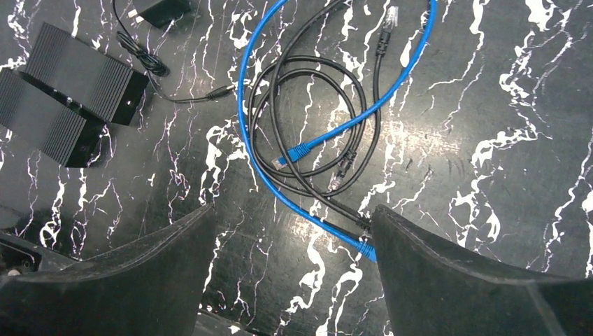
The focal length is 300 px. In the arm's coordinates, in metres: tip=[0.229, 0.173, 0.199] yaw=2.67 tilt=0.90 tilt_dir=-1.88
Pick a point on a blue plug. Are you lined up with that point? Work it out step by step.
Blue plug: at (299, 149)
Where the gripper would land, going straight down: (327, 190)
Gap right in the picture ≈ -0.028 m
Gap up in the picture ≈ 0.044 m
Picture right, in the arm's axes = (cos(yaw), sin(yaw)) = (cos(2.67), sin(2.67)) = (-0.891, 0.454)
Picture up, in the arm's axes = (-sin(yaw), cos(yaw)) = (-0.454, -0.891)
Move = gap right · picture right + gap up · picture up = -0.028 · (-0.891, 0.454) + 0.044 · (-0.454, -0.891) = (0.005, -0.052) m
Target = tip + move = (0.229, 0.173) + (0.005, -0.052) = (0.234, 0.121) m
Distance to move = √(0.005² + (-0.052)²) = 0.052 m
Lined up (within 0.02 m)? 0.052 ≥ 0.02, so no
